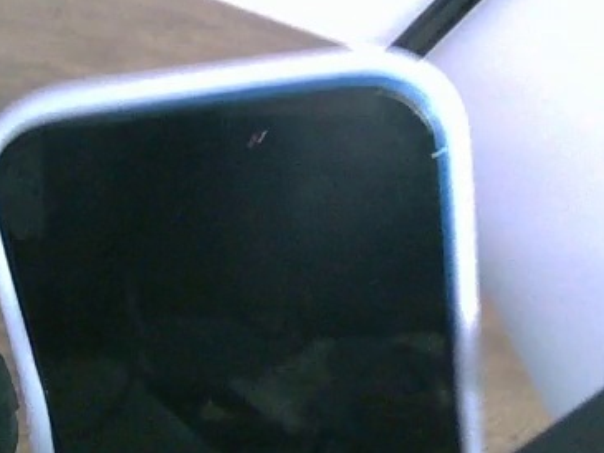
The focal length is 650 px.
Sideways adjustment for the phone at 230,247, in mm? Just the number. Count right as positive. -13
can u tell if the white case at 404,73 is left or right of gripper right
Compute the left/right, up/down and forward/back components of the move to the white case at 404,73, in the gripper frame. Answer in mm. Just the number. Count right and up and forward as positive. [13, 44, 16]
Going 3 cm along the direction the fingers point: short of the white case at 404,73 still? No.
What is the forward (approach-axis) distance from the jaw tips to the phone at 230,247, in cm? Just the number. 1.4
